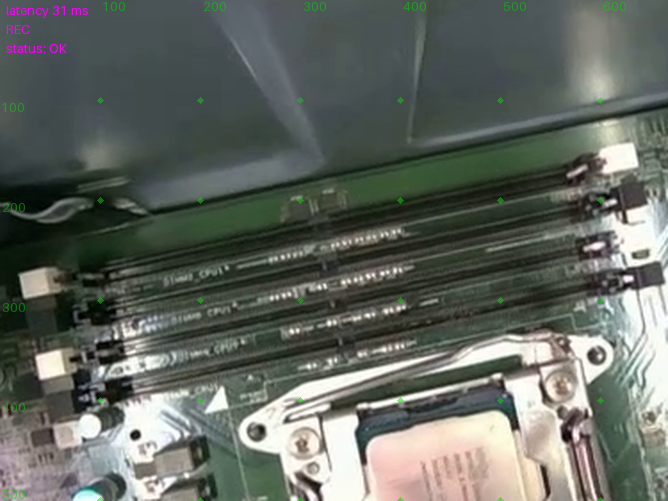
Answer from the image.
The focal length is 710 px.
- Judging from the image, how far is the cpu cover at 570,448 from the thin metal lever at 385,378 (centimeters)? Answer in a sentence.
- It comes to 5.2 centimetres.
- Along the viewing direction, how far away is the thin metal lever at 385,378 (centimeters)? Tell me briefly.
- 18.5 centimetres from the camera.
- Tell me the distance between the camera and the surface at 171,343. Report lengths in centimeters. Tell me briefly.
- Looks like 19.3 centimetres.
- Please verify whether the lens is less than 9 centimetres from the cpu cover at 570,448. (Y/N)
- N
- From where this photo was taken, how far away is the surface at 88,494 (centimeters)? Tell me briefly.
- Estimated at 18.5 centimetres.
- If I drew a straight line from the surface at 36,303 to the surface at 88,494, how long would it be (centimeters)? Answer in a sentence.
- It's about 5.0 centimetres.
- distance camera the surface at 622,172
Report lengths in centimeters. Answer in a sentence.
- Its depth is about 17.6 centimetres.
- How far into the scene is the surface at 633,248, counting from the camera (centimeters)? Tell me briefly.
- Around 17.7 centimetres.
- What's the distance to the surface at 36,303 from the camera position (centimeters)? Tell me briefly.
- 18.2 centimetres from the camera.
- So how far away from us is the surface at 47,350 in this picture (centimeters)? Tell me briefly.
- About 18.0 centimetres from the camera.
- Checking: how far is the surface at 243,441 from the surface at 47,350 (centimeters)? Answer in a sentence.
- I'd say 5.4 centimetres.
